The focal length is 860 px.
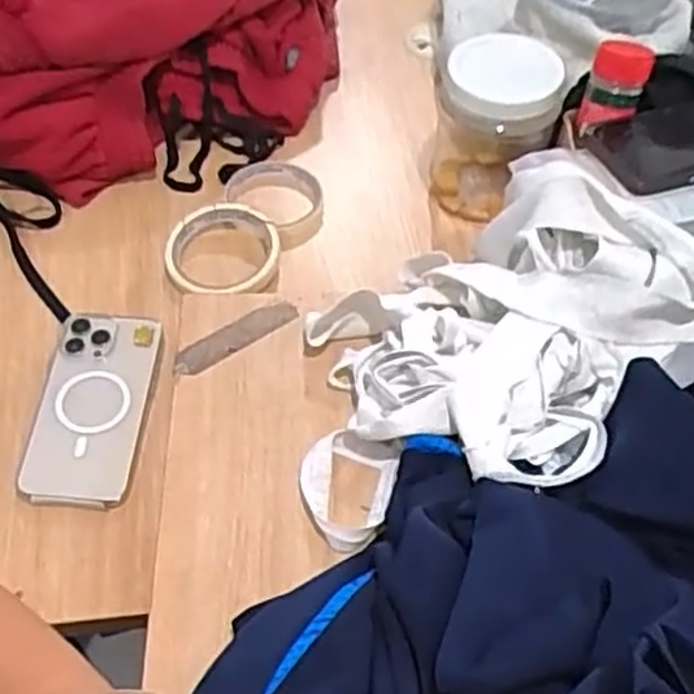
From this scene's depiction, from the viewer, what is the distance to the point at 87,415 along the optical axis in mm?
611

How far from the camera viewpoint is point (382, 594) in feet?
1.417

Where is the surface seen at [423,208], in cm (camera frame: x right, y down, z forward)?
(6.4, -11.7, 75.5)

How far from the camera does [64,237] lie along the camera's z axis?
744 mm

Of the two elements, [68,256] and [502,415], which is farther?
[68,256]

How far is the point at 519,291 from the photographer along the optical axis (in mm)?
597

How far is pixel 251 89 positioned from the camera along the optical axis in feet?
2.640

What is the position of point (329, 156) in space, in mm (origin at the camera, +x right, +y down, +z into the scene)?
(-18, -176, 827)

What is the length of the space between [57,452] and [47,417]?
0.030 meters

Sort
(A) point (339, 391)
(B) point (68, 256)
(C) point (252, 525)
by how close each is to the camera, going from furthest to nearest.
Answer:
(B) point (68, 256) > (A) point (339, 391) > (C) point (252, 525)

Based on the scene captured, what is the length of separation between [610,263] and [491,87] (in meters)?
0.203

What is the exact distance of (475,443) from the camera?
514 millimetres

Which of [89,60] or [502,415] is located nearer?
[502,415]

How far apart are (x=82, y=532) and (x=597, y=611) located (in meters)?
0.340

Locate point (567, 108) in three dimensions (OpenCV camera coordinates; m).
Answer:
(0.176, -0.190, 0.722)

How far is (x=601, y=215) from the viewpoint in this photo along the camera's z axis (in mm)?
589

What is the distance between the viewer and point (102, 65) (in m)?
0.736

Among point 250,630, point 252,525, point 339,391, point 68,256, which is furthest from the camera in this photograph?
point 68,256

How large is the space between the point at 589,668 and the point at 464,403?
0.194 metres

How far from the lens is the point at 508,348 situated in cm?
56.4

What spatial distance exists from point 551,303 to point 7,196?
483 mm

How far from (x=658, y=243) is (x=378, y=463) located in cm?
23.4

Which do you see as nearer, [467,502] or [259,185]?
[467,502]
